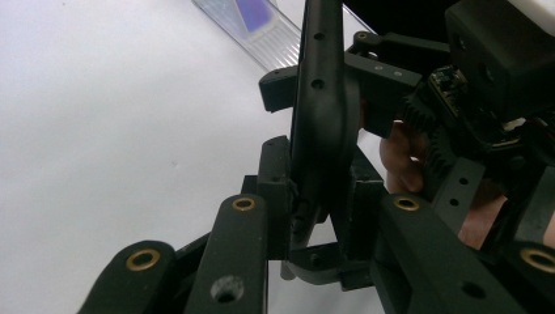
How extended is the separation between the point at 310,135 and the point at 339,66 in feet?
0.08

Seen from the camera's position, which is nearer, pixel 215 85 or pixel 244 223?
pixel 244 223

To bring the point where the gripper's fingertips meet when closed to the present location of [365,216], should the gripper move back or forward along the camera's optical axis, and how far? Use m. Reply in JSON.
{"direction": "back", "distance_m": 0.032}

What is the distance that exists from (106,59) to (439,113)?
283mm

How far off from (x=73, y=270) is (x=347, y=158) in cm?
20.4

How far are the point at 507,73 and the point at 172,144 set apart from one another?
0.771ft

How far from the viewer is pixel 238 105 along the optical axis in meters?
0.30

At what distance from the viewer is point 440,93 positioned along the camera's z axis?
13.8 centimetres

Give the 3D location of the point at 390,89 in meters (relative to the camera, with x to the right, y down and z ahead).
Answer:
(0.059, -0.035, 0.147)

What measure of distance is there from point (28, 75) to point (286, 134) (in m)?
0.23

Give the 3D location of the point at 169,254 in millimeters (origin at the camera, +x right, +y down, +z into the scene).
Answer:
(-23, 21, 60)

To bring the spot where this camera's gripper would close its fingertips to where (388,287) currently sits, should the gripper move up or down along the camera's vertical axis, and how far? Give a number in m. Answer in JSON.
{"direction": "down", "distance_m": 0.030}

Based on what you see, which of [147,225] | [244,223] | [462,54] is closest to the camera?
[244,223]

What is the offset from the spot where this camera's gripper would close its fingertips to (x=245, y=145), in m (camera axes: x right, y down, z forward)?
(-0.042, -0.013, 0.171)

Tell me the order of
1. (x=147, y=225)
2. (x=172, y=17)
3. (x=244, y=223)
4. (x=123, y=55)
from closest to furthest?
(x=244, y=223) → (x=147, y=225) → (x=123, y=55) → (x=172, y=17)

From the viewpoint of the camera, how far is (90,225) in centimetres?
20.4

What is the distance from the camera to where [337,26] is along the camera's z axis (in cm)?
9.2

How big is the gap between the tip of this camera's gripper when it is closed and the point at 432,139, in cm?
7.2

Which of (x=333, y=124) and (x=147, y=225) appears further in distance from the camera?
(x=147, y=225)

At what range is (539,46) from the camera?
0.330ft

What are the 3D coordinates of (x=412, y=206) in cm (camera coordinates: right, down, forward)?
(3.4, 1.2, 7.1)

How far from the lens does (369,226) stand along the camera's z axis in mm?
80

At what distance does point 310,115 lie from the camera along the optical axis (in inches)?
3.01

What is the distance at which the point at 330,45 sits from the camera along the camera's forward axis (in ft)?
0.28

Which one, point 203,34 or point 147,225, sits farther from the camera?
point 203,34

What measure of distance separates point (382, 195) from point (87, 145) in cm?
23.7

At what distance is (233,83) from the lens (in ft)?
1.02
